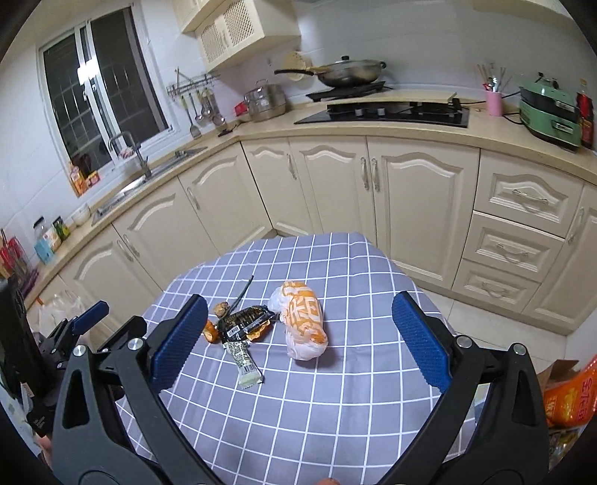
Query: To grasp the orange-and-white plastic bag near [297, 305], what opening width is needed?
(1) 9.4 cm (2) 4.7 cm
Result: 2
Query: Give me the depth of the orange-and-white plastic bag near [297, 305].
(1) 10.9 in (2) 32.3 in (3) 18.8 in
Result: 1
